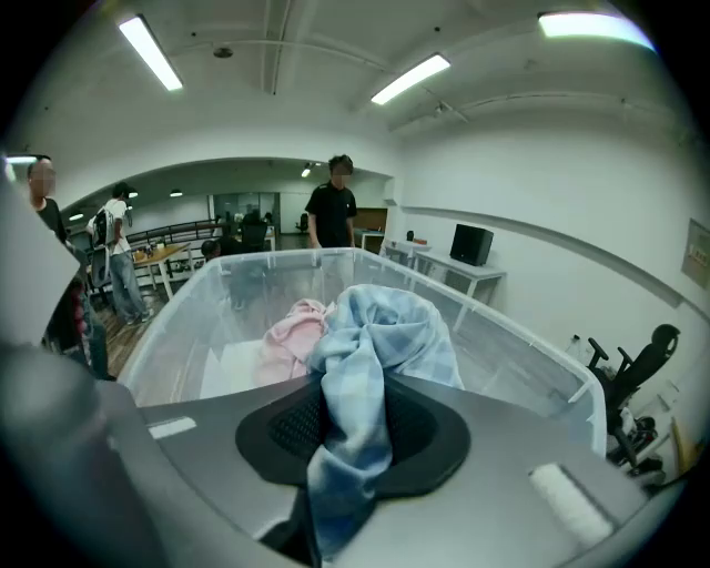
In this photo, of pixel (x=486, y=182) and pixel (x=327, y=303), the one closer to the camera is pixel (x=327, y=303).
In this photo, of pixel (x=374, y=203) and pixel (x=255, y=255), the one closer to the camera is pixel (x=255, y=255).
In this photo, of pixel (x=455, y=266) and pixel (x=504, y=328), the one closer to the camera is pixel (x=504, y=328).
Seen from the camera, pixel (x=459, y=235) lies at a depth of one hundred ninety-nine centimetres.
distance from pixel (x=486, y=182) to pixel (x=255, y=255) is roughly two hundred ninety-nine centimetres
The distance from pixel (x=455, y=266) to pixel (x=459, y=235) is fifty-six centimetres.
From pixel (x=504, y=328) to pixel (x=374, y=203) it is five hundred four centimetres.
